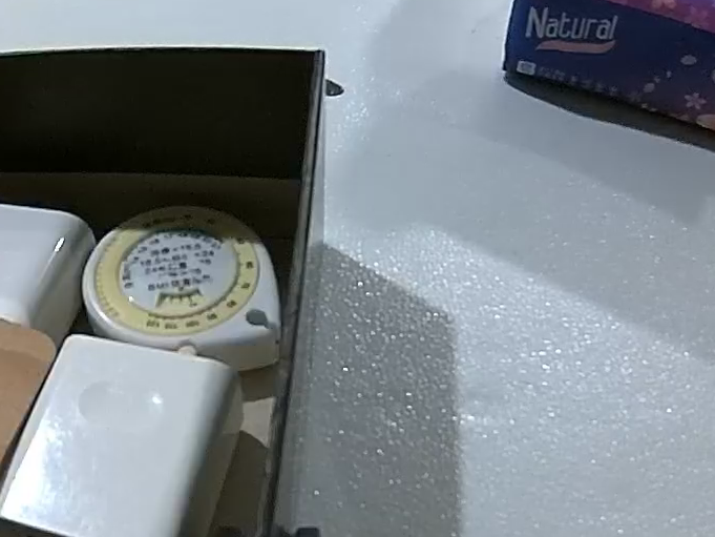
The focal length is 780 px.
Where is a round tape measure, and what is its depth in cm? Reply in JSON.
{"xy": [184, 286], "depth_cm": 20.5}
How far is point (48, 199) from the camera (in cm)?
23.0
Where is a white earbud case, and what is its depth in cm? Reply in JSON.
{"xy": [11, 260], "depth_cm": 20.0}
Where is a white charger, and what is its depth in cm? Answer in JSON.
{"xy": [121, 454], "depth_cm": 16.4}
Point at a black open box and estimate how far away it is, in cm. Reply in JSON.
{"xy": [47, 97], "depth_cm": 20.6}
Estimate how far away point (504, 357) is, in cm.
21.1
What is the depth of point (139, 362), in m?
0.18
